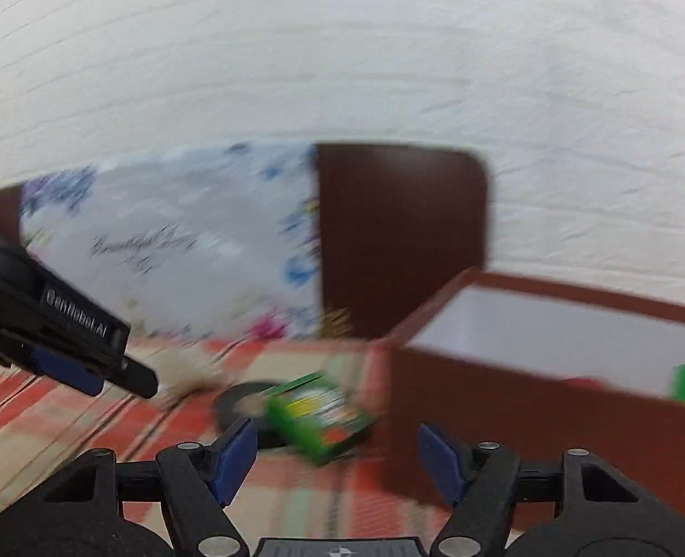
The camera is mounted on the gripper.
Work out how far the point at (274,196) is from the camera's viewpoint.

About 18.0 inches

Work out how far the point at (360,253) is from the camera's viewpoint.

About 18.1 inches

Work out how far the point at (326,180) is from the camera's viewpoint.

About 17.7 inches

